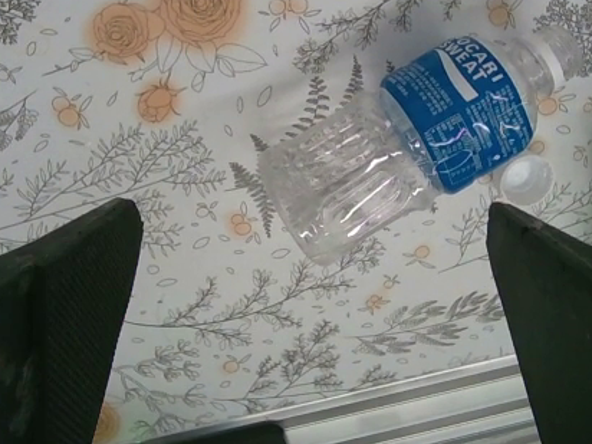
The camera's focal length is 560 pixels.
After a horizontal flip (left swapped with right), which half of the image would the blue-label bottle seen at (456,118) be in, right or left?
Answer: Left
Viewing the camera frame through a mirror by mistake, on which side of the gripper would the blue-label bottle seen at (456,118) seem to be, right or left?
Answer: Left
